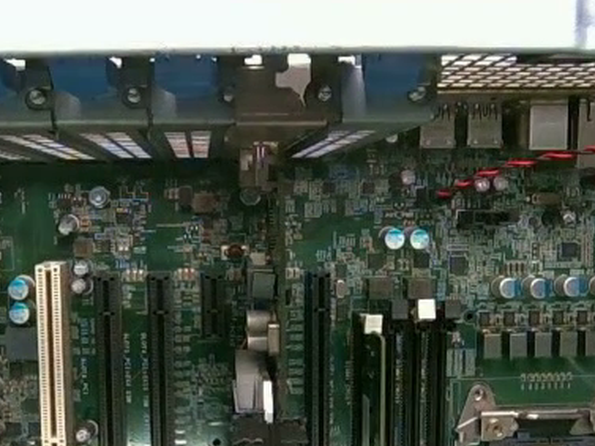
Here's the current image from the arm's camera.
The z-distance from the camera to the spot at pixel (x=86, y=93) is 122 millimeters.
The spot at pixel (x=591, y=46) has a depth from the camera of 102 millimeters.
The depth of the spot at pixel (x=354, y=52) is 97 millimeters.
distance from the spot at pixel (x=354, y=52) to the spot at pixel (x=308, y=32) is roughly 8 millimeters
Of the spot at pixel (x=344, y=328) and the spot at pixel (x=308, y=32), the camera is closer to the spot at pixel (x=308, y=32).
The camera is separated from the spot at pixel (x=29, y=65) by 124 millimeters.
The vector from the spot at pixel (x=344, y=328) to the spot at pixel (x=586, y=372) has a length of 102 millimeters.
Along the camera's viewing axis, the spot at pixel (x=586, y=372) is 265 millimeters out.
